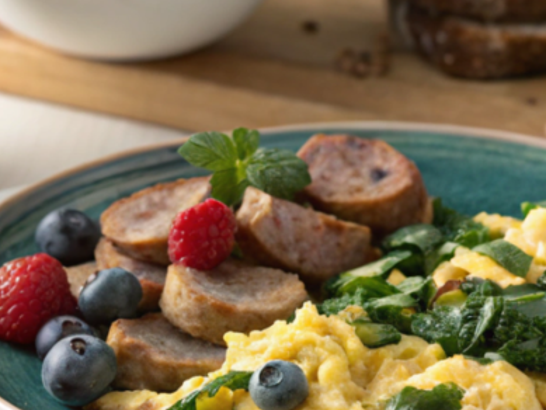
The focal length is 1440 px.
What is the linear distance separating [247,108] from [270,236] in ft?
3.04

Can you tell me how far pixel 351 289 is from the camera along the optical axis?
208 cm

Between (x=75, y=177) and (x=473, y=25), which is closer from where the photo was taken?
(x=75, y=177)

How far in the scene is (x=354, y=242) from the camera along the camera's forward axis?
2220 millimetres

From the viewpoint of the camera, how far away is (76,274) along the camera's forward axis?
87.7 inches

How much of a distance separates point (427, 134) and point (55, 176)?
67cm

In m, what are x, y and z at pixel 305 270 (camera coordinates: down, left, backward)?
(0.10, -0.05, -2.16)

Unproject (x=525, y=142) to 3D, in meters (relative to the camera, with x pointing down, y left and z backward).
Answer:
(-0.11, -0.45, -2.56)

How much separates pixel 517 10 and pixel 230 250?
1.23m

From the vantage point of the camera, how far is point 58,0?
2.97 meters

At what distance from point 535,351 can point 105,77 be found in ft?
4.88

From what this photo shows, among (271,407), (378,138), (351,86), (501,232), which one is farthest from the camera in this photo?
(351,86)

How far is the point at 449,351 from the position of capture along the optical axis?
6.28 ft

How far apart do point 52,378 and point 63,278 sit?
23cm

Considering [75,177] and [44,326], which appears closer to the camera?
[44,326]

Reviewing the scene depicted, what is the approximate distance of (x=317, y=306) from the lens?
2099mm

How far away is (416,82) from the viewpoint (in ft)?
10.2

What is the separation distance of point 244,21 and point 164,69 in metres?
0.30

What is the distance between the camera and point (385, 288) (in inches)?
81.4

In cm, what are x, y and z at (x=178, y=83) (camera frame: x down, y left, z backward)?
(-26, 20, -305)

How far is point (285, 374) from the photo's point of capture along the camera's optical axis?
1782 mm

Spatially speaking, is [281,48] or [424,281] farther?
[281,48]

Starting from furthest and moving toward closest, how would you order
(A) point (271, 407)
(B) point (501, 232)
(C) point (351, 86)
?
(C) point (351, 86)
(B) point (501, 232)
(A) point (271, 407)
